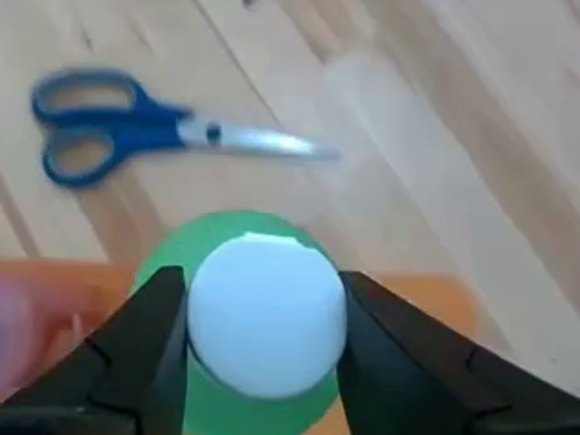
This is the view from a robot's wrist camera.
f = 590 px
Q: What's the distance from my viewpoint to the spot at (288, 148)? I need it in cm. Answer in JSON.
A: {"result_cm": 37.3}
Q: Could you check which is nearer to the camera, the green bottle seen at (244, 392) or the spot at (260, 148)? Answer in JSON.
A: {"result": "green bottle seen at (244, 392)"}
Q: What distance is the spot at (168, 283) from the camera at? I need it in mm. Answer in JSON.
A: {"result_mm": 96}
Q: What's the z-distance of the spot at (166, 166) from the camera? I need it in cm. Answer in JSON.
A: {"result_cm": 36.8}
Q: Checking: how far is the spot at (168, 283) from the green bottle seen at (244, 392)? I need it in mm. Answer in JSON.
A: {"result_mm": 21}
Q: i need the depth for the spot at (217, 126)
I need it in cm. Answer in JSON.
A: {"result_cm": 36.9}
